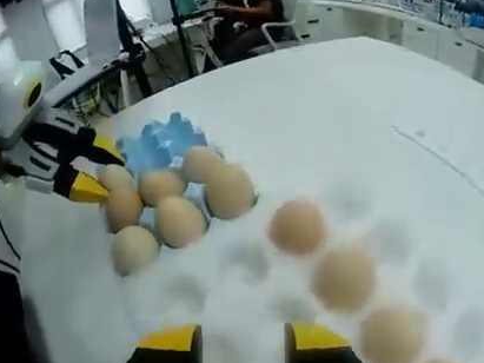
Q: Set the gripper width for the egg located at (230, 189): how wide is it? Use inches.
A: about 1.6in
